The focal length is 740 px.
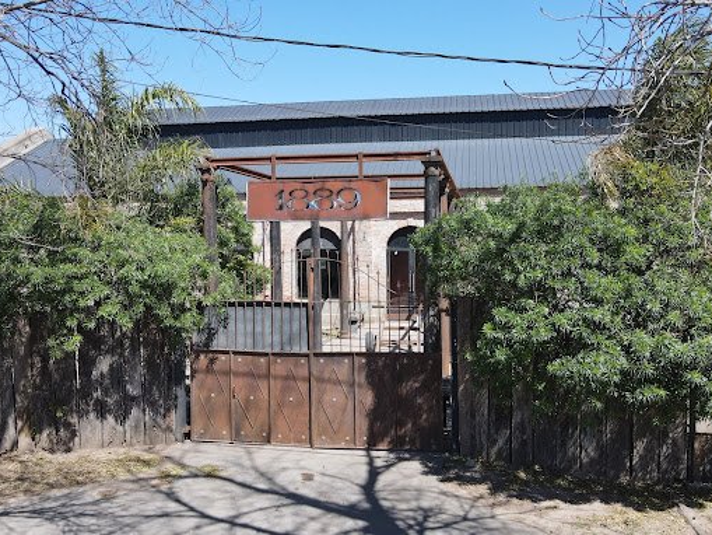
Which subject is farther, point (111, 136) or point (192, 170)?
point (192, 170)

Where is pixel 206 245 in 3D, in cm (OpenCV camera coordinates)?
(-193, -28, 958)

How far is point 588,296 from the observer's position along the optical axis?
22.5 ft

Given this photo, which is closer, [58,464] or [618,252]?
[618,252]

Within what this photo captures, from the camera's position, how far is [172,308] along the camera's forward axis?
8.87 meters

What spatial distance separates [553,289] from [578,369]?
0.85 meters

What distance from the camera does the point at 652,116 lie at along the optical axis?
377 inches

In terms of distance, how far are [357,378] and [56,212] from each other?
13.1 ft

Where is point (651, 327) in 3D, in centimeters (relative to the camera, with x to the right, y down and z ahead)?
(265, 53, 664)

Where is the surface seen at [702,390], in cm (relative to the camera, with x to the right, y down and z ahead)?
(306, 108, 652)

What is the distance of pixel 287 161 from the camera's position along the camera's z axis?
10206mm

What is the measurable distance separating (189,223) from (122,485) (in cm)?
434

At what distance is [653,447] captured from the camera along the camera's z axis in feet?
25.1

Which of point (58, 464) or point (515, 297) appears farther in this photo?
point (58, 464)

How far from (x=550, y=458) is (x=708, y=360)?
2222 mm

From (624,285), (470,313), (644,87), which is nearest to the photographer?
(644,87)

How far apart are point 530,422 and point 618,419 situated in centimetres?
92

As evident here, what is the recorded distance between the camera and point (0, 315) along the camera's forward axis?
8840mm

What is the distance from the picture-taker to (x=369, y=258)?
24186 mm

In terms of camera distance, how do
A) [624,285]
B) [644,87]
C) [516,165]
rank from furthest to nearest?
[516,165]
[624,285]
[644,87]

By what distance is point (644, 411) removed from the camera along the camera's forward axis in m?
7.36

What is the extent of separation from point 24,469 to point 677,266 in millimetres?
7406

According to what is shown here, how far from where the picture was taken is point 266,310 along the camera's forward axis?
30.8 feet
